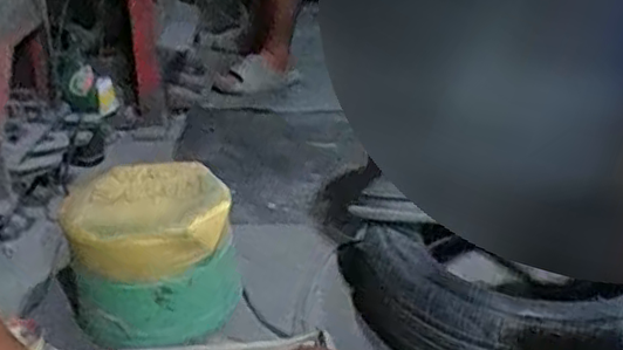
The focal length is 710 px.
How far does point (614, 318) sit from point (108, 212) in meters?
0.722

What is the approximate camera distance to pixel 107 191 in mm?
1118

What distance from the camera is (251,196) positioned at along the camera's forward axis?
153.8 centimetres

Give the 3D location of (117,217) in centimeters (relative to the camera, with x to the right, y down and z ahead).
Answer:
(-28.3, 6.2, 105.8)

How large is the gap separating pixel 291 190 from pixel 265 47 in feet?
2.627

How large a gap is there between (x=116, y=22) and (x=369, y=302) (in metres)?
1.010

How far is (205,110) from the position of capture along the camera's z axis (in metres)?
1.934

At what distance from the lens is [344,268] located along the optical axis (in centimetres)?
122.3

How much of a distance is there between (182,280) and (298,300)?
23.6 cm

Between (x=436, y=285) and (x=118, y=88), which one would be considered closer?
(x=436, y=285)

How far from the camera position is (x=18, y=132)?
141.8 cm

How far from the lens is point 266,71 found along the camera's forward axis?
2.226m

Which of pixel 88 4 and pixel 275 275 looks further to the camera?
pixel 88 4

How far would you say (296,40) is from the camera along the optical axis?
2045 mm

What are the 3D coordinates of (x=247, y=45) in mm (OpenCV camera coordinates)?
(-206, -423, 2337)

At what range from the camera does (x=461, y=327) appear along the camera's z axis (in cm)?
93.0

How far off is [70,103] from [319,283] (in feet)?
2.219

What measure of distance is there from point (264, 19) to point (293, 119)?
387 millimetres

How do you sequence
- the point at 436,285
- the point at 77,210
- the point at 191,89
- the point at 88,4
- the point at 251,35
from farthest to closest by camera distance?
the point at 251,35 → the point at 191,89 → the point at 88,4 → the point at 77,210 → the point at 436,285

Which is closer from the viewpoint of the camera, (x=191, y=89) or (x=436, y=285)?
(x=436, y=285)

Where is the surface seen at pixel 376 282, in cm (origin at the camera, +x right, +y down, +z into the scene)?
(9.7, 16.0, 105.6)

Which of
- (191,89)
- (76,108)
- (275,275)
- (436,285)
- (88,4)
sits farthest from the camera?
(191,89)

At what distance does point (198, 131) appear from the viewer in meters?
1.802
